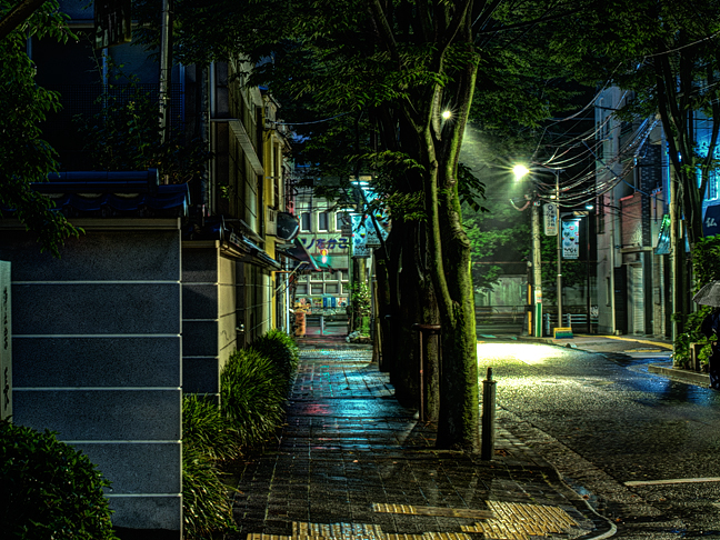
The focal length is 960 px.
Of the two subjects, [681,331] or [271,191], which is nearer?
[681,331]

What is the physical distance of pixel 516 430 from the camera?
660 inches

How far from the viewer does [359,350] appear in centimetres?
3824

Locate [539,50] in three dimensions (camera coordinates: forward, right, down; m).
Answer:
(21.56, 4.03, -4.94)

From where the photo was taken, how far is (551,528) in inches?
384

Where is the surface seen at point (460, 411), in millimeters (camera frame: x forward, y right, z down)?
(14003, 1452, 2050)

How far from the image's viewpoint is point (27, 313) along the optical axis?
8.80m

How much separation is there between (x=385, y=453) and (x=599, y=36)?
33.9ft

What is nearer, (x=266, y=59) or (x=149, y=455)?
(x=149, y=455)

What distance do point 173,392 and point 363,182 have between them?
21.1 m

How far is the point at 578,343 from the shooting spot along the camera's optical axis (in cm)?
4250

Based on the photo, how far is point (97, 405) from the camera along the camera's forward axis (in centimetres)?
883

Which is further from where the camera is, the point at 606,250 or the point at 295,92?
the point at 606,250

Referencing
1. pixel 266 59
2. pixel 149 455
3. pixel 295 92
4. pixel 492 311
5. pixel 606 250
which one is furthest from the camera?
pixel 492 311

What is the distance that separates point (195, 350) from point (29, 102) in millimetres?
5605

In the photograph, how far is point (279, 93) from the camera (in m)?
16.7

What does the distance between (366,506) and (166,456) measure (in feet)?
8.81

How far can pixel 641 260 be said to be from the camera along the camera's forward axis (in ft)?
159

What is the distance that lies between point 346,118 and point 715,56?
32.2 feet

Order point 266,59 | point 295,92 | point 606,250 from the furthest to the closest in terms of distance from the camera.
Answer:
point 606,250 → point 266,59 → point 295,92

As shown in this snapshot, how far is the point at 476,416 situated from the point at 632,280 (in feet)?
126

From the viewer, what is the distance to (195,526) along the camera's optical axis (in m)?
9.08

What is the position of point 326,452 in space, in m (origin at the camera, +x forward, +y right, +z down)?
(14.06, -0.50, 2.67)
